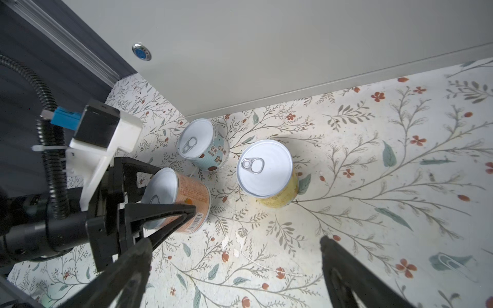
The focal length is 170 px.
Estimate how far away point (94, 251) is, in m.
0.158
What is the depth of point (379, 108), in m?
0.251
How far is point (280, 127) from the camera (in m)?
0.310
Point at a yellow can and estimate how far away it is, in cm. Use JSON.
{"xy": [266, 173], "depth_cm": 22.0}
